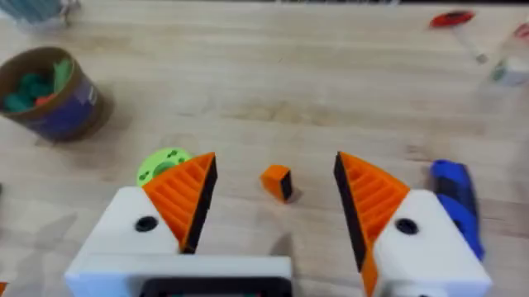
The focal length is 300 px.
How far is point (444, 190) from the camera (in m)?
0.382
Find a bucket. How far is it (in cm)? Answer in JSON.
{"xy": [61, 119], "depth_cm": 46.5}
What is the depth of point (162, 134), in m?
0.505
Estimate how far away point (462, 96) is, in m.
0.487
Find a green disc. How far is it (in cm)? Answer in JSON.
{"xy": [171, 156], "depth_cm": 46.0}
